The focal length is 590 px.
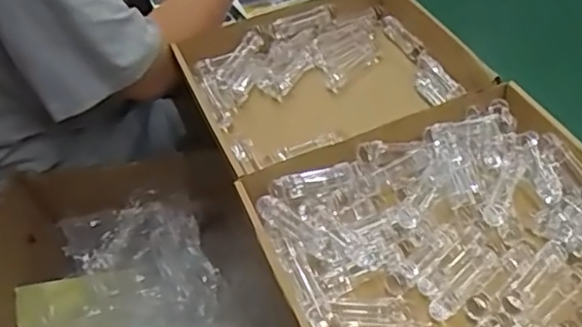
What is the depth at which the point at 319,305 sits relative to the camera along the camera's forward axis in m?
0.474

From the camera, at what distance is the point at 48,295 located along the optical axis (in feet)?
2.709

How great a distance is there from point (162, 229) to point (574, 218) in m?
0.561

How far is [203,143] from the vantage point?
0.842 meters

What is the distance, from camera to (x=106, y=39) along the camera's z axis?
2.322ft

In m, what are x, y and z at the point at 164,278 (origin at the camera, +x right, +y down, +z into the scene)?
(-0.163, 0.152, 0.796)

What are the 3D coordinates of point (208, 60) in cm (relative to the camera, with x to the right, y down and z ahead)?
(-10.0, -12.8, 76.8)

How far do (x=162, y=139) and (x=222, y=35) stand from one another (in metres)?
0.267

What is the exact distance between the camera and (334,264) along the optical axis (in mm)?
527

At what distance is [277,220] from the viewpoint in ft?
1.800

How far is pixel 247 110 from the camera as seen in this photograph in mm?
728

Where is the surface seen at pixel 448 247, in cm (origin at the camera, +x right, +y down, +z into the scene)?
(14.3, 7.6, 52.0)

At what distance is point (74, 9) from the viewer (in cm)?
68.1

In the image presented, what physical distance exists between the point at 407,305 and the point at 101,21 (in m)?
0.472

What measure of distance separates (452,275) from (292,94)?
1.085ft

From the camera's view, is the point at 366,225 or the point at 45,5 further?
the point at 45,5

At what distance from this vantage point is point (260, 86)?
0.738 meters

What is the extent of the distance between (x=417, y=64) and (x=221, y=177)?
0.331m

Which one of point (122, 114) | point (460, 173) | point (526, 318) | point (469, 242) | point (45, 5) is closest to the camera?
point (526, 318)

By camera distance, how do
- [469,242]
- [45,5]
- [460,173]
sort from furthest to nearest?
[45,5]
[460,173]
[469,242]

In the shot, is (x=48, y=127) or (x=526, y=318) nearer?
(x=526, y=318)

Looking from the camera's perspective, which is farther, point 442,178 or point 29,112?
point 29,112

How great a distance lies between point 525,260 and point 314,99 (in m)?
0.331
